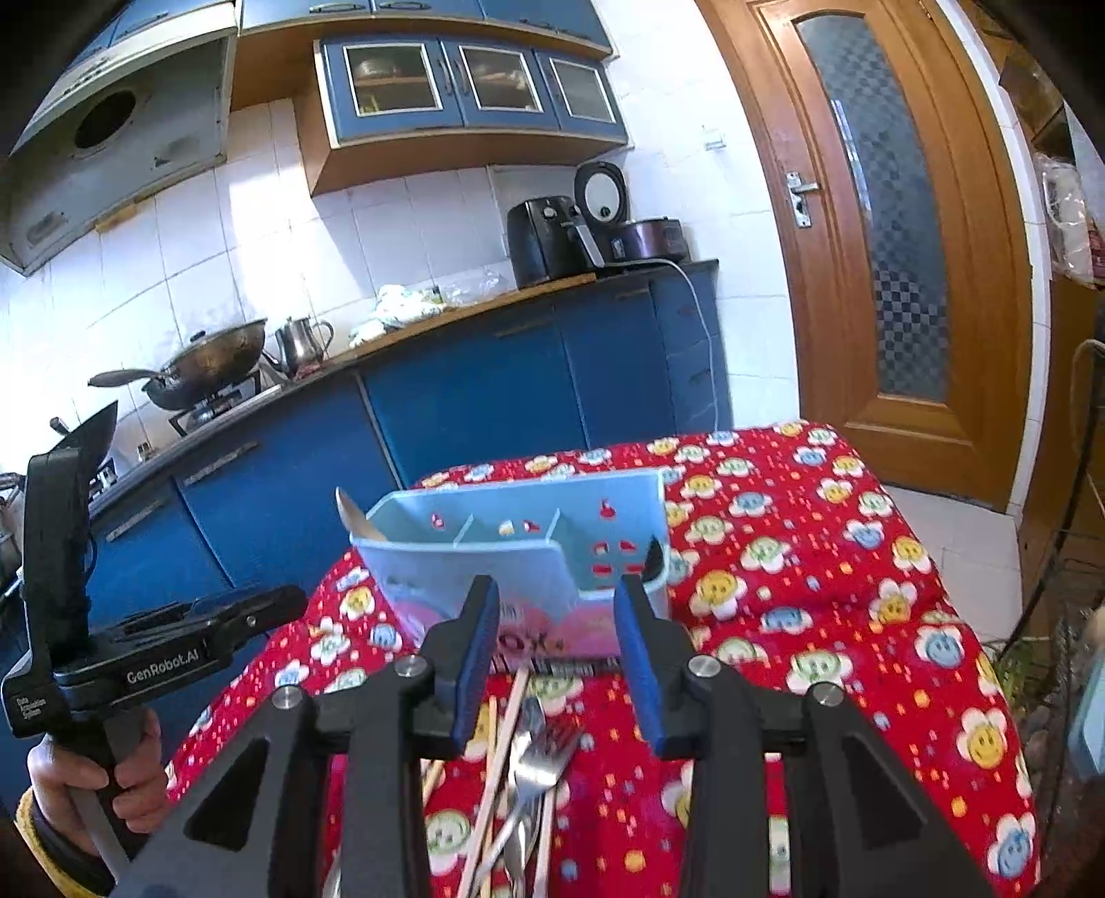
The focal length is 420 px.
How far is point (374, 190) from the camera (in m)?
1.00
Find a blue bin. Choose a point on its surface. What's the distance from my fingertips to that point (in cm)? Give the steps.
Where the fingertips would meet: pixel (557, 596), depth ≈ 12.9 cm
Blue bin: pixel (565, 606), depth ≈ 21.8 cm
Forward = object depth - fingertip depth = 21.8 - 12.9 = 8.9 cm
Right of the fingertips ≈ 0.5 cm
Down from the fingertips ≈ 3.0 cm
Straight-line distance = sqrt(forward^2 + right^2 + down^2) = sqrt(8.9^2 + 0.5^2 + 3.0^2) = 9.4 cm
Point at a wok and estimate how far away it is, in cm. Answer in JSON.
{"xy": [216, 360], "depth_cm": 60.4}
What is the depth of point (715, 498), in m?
0.38
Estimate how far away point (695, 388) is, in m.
1.34
